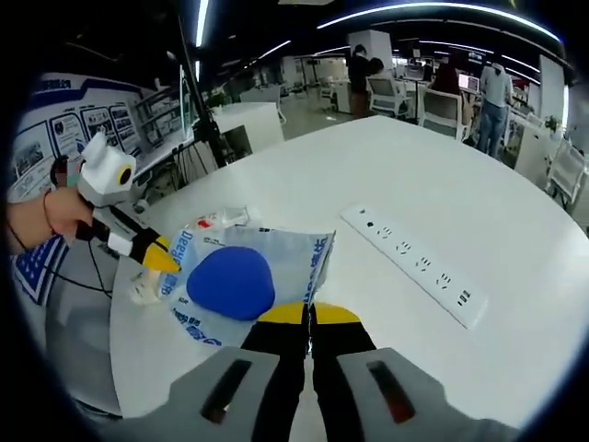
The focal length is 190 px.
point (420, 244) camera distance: 0.267 m
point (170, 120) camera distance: 3.574 m
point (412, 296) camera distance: 0.211 m
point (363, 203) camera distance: 0.367 m
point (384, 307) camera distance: 0.210 m
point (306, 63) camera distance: 4.051 m
